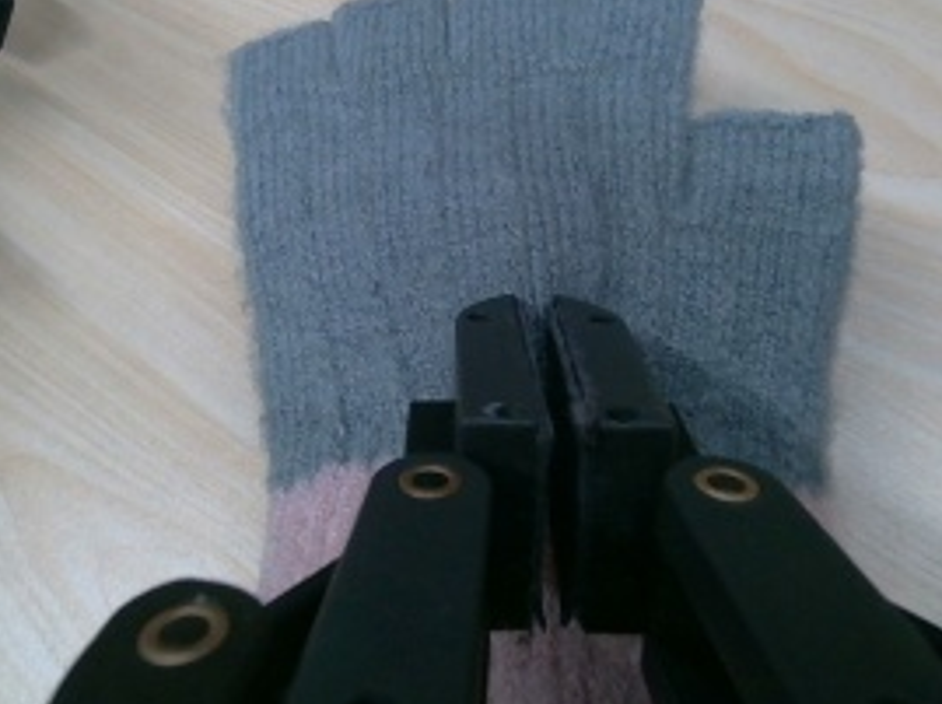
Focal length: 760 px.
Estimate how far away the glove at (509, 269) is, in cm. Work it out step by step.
True size ≈ 10.4 cm
Endpoints: (248, 289), (849, 245)
Apparent size = √((849 - 248)² + (289 - 245)²) = 603 px
Distance from the camera = focal length · true size / apparent size = 760 · 10.4 / 603 = 13.1 cm
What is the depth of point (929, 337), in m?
0.149
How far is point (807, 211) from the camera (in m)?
0.114
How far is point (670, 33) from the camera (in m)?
0.134
